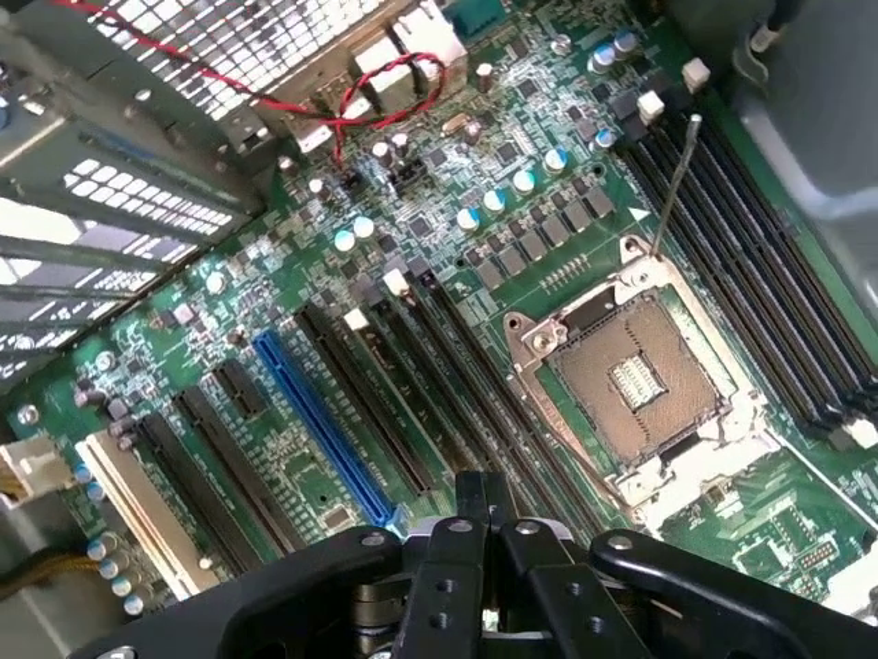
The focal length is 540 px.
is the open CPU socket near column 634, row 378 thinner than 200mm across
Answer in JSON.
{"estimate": true}
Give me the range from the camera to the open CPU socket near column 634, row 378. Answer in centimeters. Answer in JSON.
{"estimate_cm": 21.8}
